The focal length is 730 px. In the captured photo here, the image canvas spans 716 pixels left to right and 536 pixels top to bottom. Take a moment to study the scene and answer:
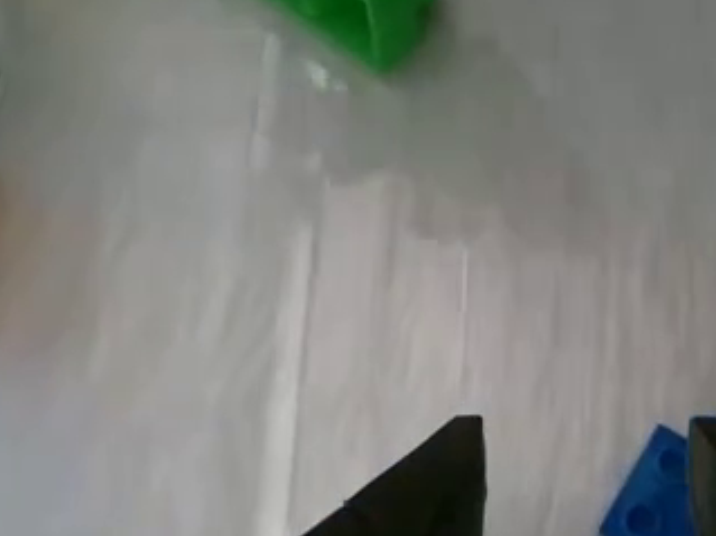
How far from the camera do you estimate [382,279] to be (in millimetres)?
223

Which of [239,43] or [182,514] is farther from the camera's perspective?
[239,43]

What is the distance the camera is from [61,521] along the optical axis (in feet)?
0.720

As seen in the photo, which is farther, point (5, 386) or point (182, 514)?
point (5, 386)

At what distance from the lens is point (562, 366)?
20.1cm

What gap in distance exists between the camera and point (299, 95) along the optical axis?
25.3cm

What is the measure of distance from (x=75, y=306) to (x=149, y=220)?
3.4 centimetres

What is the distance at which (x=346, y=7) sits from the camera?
0.240m

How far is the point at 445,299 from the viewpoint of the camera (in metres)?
0.216

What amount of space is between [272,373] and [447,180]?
0.261ft

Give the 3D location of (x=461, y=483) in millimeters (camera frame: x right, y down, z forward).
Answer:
(12, 24, 80)

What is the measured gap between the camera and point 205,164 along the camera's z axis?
251 millimetres

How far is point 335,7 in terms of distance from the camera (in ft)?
0.793

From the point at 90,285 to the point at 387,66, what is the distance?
0.116 m

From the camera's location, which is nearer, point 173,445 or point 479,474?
point 479,474

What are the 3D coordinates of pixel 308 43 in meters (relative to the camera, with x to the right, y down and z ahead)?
(-0.015, -0.075, 0.260)

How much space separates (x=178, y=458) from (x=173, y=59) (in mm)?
136

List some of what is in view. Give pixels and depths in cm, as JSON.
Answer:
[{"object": "small blue block", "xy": [649, 512], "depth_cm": 16.4}]
